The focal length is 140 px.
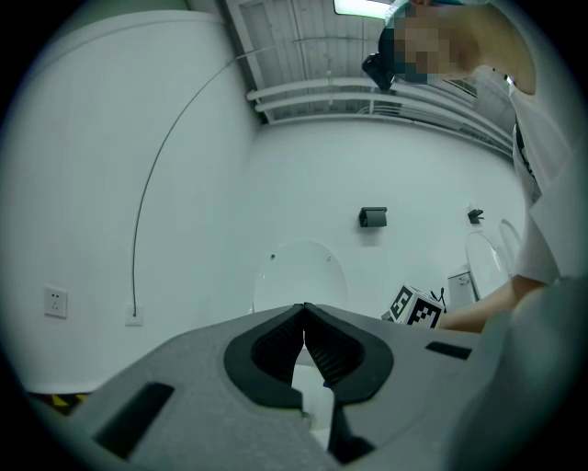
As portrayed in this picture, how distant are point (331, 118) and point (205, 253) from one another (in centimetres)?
205.3

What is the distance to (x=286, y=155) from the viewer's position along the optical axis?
4.211 feet

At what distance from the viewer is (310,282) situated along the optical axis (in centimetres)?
56.6

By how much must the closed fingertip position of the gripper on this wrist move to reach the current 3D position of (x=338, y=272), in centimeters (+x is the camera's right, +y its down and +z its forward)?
(16.9, 10.4, 45.1)

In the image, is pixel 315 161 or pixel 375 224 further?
pixel 315 161

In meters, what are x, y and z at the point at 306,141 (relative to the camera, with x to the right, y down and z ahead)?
(0.106, -1.016, 1.329)

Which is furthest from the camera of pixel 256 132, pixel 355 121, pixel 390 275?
pixel 256 132

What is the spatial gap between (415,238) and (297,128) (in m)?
1.712

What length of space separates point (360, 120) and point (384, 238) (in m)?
1.585

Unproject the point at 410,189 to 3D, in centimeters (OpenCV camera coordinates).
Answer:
(94.8, -38.7, 93.9)

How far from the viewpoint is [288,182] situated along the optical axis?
1.142 m

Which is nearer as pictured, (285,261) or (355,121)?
(285,261)

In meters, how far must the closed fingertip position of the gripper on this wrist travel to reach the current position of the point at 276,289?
0.468

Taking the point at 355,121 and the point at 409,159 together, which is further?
the point at 355,121

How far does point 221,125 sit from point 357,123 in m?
1.521

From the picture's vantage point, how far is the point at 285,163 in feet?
4.073

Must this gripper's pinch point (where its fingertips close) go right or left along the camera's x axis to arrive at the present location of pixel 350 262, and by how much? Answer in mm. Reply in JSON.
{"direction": "right", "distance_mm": 330}

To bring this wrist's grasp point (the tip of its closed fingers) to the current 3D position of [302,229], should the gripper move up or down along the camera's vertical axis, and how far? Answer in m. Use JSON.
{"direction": "up", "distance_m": 0.094}

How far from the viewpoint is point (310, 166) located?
117.2 centimetres

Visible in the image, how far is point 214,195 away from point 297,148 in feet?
3.087

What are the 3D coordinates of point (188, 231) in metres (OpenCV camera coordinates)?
(-0.636, -0.024, 0.701)

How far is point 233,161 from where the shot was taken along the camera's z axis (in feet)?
3.713

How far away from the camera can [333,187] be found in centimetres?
105.5

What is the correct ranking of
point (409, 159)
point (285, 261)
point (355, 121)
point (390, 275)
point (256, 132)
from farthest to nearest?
point (256, 132)
point (355, 121)
point (409, 159)
point (390, 275)
point (285, 261)

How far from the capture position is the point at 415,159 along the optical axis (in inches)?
40.88

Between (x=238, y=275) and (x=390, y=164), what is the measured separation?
1.601m

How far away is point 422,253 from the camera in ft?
2.479
